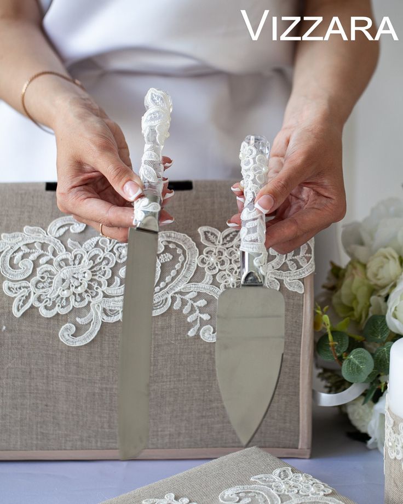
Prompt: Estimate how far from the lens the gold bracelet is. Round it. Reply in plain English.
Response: In camera coordinates, the gold bracelet has a depth of 84cm.

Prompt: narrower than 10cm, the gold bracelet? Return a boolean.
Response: True

